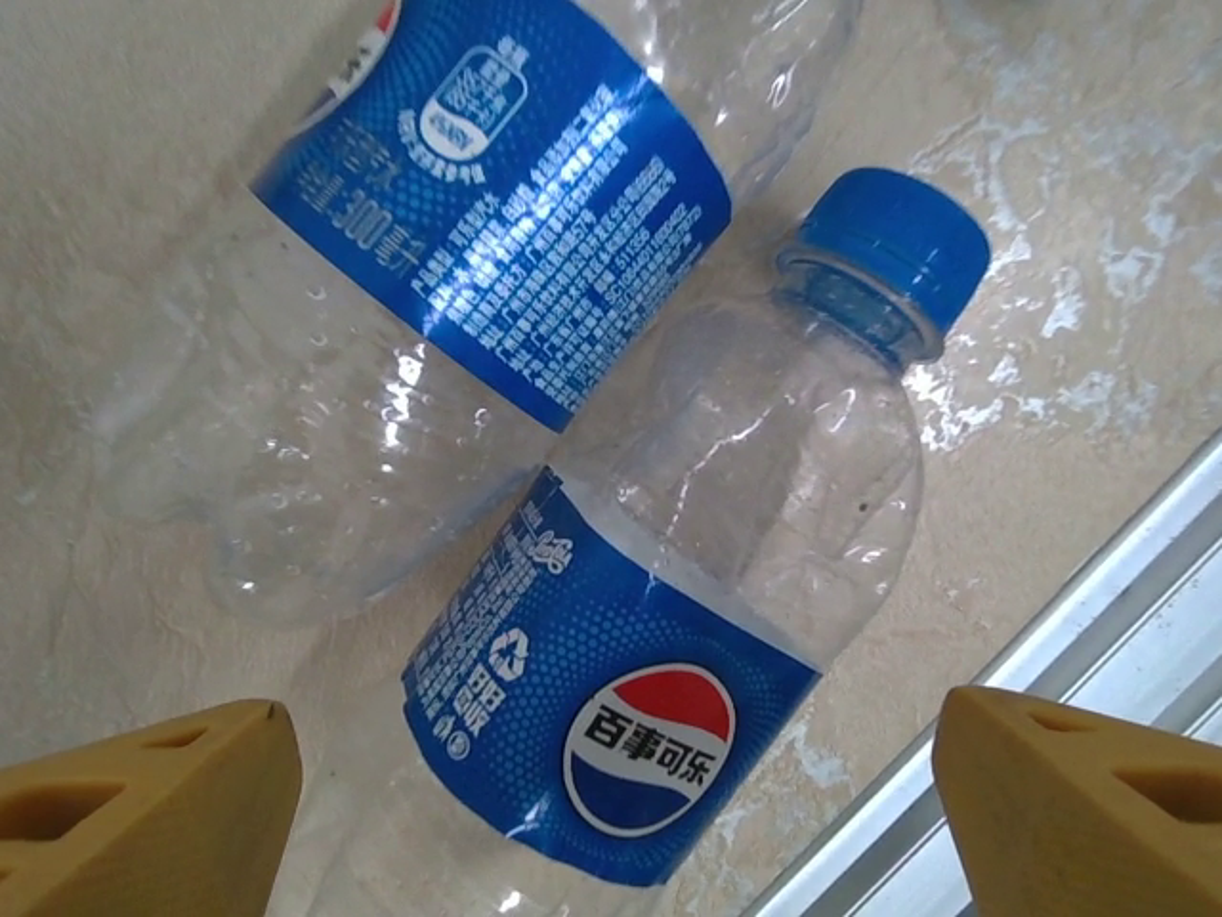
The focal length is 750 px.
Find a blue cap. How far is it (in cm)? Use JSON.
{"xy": [888, 224], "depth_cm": 11.3}
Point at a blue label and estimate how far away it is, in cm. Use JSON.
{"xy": [493, 170], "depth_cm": 8.9}
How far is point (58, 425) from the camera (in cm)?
14.3
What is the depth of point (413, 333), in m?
0.09
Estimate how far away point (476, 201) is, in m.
0.09
